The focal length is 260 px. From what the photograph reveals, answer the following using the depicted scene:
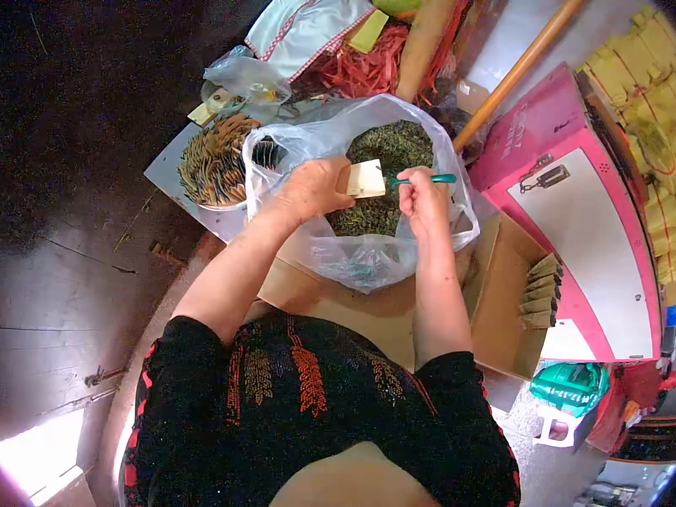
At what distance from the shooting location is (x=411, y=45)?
415 mm

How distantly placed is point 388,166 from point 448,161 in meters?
0.114

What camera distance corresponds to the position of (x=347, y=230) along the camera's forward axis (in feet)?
1.307

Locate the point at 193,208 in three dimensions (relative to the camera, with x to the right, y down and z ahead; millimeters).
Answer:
(-275, -85, 434)

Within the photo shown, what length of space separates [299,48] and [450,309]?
22.71 inches

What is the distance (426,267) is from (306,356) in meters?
0.203

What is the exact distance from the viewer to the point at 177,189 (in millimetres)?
433

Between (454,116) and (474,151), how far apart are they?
0.172m

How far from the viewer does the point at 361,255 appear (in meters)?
0.371

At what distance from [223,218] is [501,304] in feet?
2.045

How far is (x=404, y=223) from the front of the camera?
417mm

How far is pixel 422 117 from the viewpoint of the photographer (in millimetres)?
376

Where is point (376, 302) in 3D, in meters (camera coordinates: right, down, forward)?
(0.068, 0.088, 0.456)

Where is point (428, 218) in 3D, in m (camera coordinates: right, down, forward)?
(0.125, -0.048, 0.340)

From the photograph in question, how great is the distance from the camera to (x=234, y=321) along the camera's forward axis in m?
0.273

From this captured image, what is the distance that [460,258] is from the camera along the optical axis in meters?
0.570

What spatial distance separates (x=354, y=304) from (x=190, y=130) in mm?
506

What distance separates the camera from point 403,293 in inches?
17.96
